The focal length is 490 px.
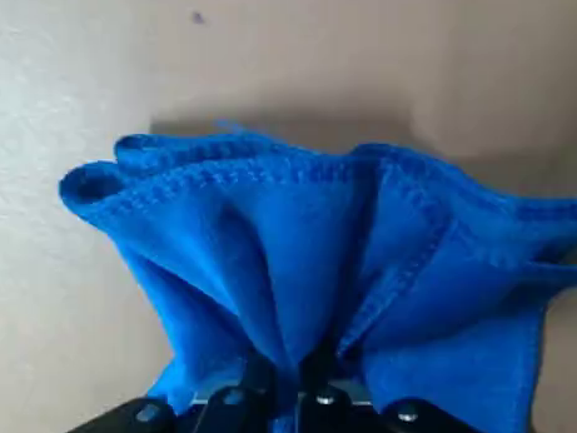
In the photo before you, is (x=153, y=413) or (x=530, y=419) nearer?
(x=153, y=413)

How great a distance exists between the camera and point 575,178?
133mm

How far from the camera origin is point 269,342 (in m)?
0.138

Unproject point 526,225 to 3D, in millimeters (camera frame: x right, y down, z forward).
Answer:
(66, 3, 131)

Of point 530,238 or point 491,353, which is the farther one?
point 491,353

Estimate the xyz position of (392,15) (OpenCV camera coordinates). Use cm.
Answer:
(2.7, -5.2, 12.0)

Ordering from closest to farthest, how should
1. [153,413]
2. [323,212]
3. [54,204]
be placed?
[153,413]
[323,212]
[54,204]

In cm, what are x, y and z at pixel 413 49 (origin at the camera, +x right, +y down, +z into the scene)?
(3.3, -4.4, 12.3)

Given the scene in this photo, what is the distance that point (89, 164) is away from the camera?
0.132 m

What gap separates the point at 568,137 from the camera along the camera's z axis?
12.9cm

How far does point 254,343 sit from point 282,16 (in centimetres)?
9.0

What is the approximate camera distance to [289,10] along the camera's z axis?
0.401 ft

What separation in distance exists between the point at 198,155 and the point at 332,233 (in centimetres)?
4.1

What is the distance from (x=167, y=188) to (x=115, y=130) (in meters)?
0.029

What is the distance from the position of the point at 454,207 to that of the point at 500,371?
64mm

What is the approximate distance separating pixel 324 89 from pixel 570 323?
0.110 m

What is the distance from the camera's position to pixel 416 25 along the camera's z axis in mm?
121

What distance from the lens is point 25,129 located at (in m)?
0.143

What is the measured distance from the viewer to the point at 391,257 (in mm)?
136

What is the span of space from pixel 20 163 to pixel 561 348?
181mm

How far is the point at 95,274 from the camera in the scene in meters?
0.161

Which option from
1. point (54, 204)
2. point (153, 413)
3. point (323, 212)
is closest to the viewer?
point (153, 413)

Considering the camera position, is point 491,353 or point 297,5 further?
point 491,353
